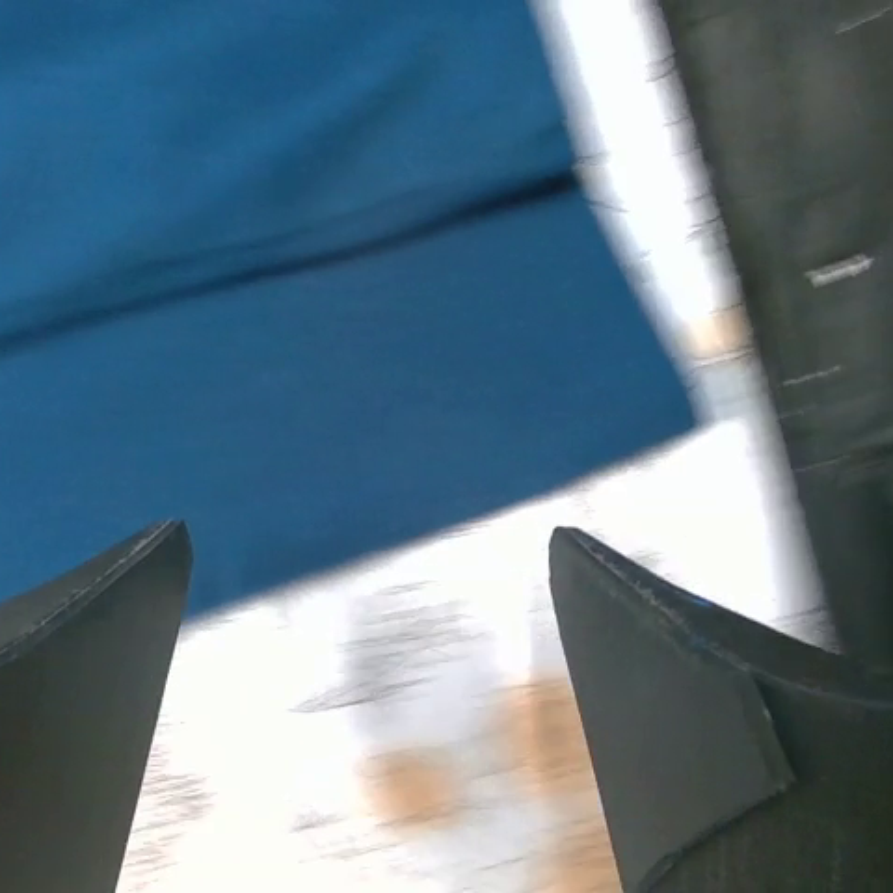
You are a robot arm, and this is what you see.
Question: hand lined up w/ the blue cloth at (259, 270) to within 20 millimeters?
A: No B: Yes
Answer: A

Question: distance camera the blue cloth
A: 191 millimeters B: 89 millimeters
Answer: A

